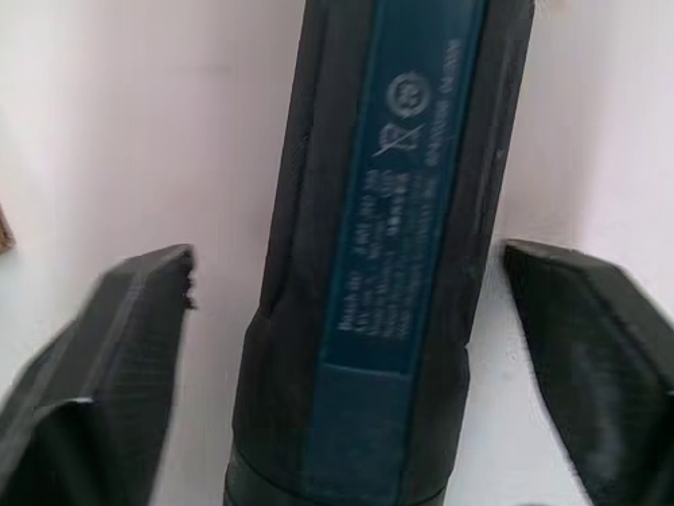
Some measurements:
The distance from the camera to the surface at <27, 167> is 11.3 centimetres.
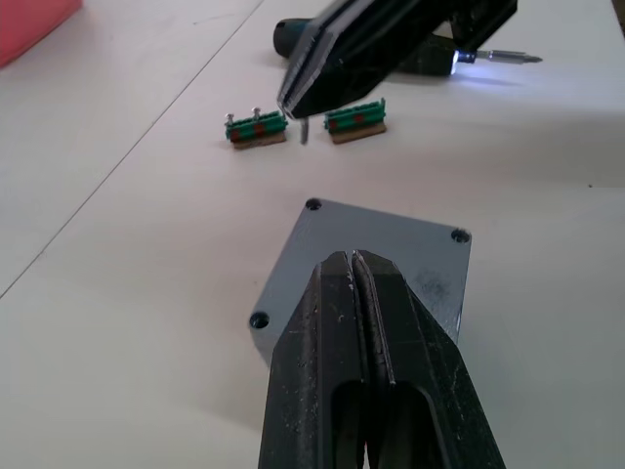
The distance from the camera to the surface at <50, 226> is 27.6 centimetres.
